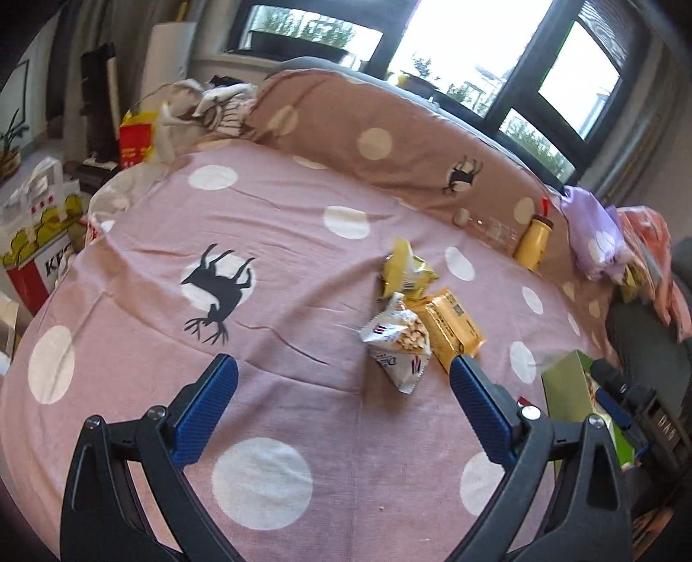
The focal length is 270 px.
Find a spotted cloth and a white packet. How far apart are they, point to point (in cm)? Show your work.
Spotted cloth: pixel (315, 443), depth ≈ 16.4 cm
White packet: pixel (397, 340), depth ≈ 20.4 cm
Difference in the image plane ≈ 9.4 cm
Depth difference = 20.4 - 16.4 = 4.0 cm
Distance = sqrt(difference in the image plane^2 + depth difference^2) = sqrt(9.4^2 + 4.0^2) = 10.2 cm
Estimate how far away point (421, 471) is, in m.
0.170
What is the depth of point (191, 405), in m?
0.069
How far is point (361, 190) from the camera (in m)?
0.430
